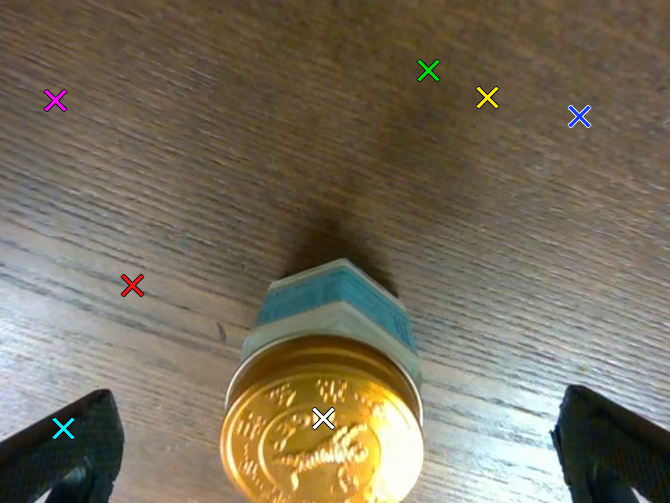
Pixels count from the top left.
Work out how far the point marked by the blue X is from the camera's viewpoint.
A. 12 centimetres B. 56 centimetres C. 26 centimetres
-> A.
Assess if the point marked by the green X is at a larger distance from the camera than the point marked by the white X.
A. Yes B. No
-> A.
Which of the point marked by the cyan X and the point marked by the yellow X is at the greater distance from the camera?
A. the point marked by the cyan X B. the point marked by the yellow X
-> B.
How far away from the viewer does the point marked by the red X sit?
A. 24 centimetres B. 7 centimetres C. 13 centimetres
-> C.
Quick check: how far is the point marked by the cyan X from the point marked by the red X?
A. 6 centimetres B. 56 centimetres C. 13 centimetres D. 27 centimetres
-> A.
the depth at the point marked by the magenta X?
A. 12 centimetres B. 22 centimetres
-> A.
